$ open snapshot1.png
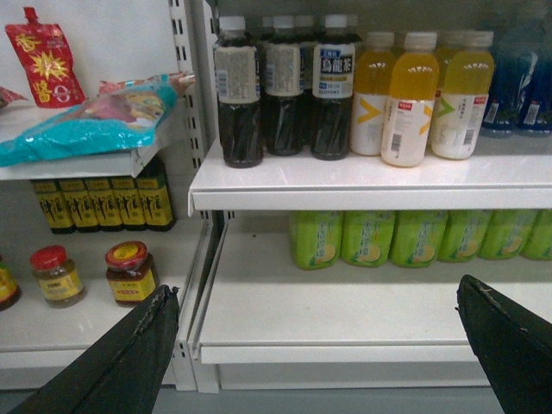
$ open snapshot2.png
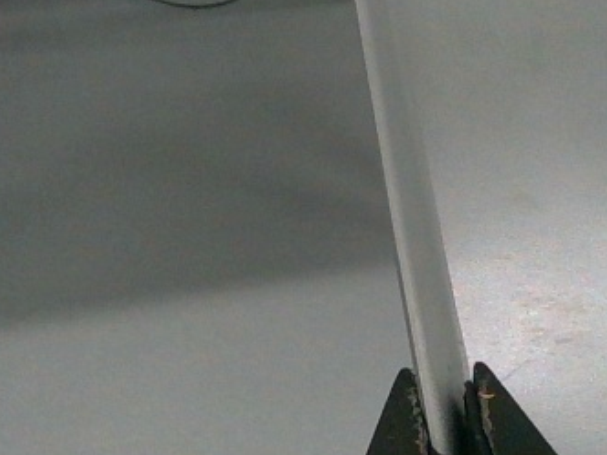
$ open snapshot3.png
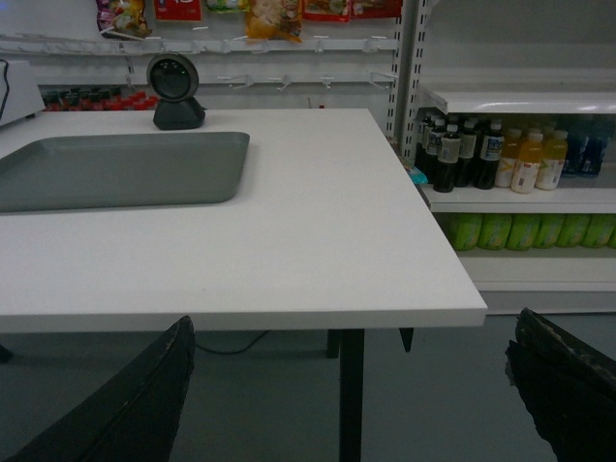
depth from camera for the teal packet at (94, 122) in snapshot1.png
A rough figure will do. 45 centimeters
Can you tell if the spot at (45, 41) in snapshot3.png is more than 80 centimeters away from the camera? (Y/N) Y
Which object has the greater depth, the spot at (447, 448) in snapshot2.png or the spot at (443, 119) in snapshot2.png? the spot at (443, 119) in snapshot2.png
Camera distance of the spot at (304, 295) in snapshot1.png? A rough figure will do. 68 centimeters
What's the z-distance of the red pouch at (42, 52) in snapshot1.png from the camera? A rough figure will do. 67 centimeters
